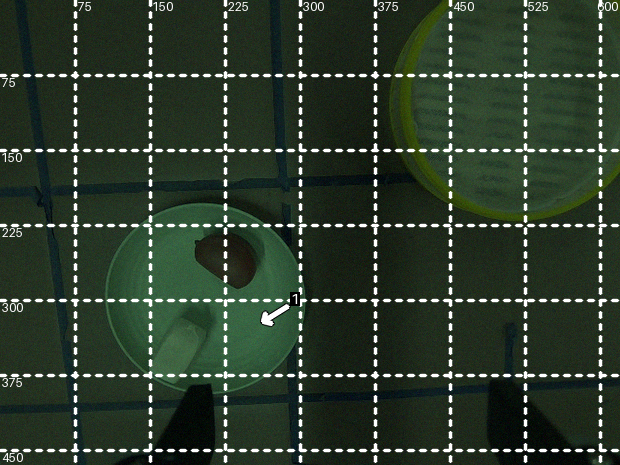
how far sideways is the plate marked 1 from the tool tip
68 mm to the left
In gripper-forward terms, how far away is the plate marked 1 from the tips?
315 mm
